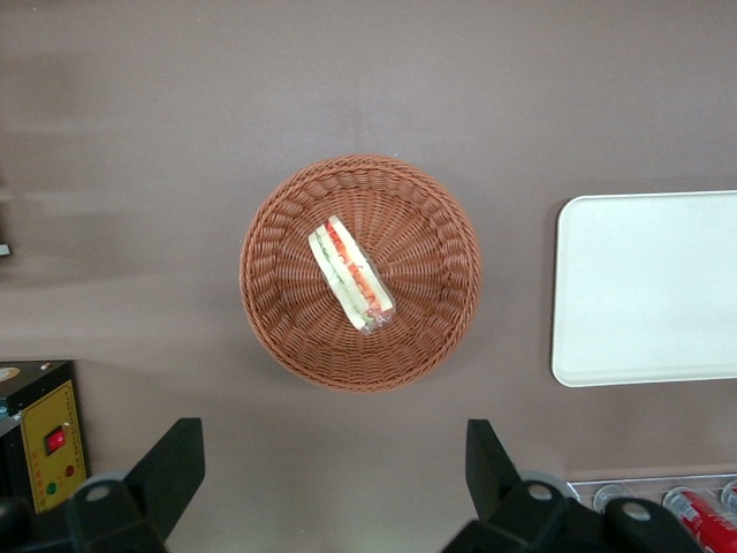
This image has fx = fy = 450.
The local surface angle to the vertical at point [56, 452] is 4 degrees.
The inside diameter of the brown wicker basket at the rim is 0.274 m.
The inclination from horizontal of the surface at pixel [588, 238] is 1 degree.
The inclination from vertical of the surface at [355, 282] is 48 degrees.
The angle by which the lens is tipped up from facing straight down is 10 degrees.
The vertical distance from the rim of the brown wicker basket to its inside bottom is 0.044 m.
